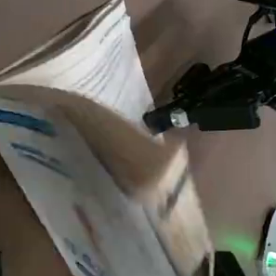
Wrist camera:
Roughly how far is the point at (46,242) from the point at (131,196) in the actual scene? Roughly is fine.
17cm.
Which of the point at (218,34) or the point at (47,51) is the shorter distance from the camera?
The point at (47,51).
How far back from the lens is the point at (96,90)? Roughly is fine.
27cm.
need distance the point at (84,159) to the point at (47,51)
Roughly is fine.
11cm.
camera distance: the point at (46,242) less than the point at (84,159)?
Nope.
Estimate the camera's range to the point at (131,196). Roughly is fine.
15cm.
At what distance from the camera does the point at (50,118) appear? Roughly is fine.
17cm.
